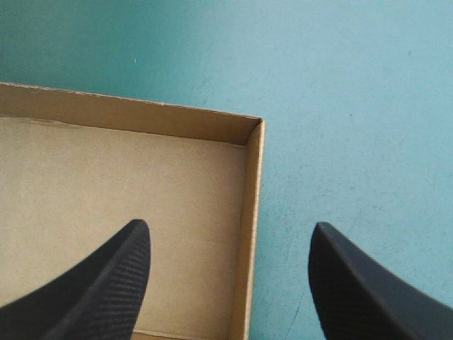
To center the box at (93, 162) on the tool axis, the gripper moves 12.4 cm to the left and 4.9 cm down.
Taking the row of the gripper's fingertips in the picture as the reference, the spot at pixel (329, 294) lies below it.
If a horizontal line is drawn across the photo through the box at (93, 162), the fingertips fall below it.
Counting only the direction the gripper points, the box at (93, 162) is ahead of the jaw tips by 19.8 cm.
